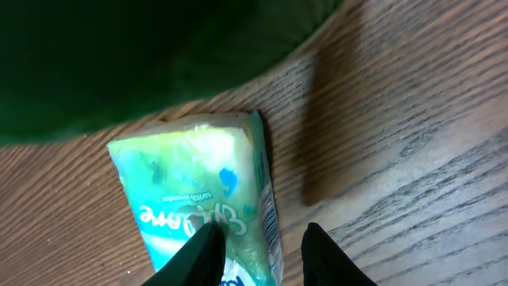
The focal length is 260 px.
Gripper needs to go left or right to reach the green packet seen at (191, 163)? Left.
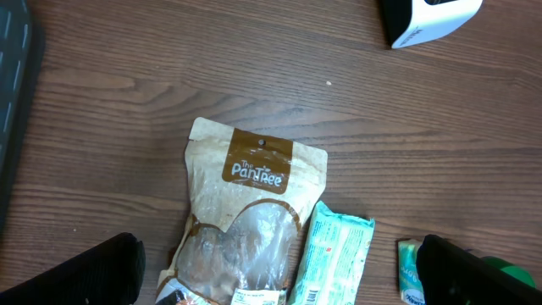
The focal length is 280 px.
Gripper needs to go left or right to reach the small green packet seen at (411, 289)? Right.
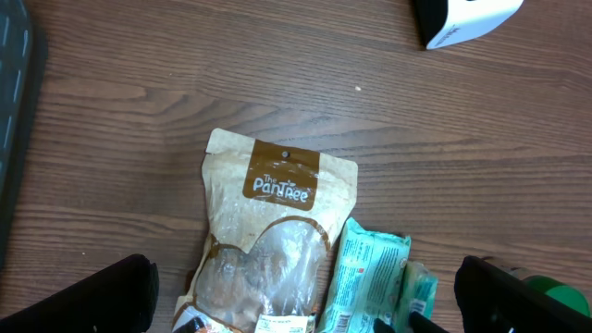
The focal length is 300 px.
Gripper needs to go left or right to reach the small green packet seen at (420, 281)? Right.
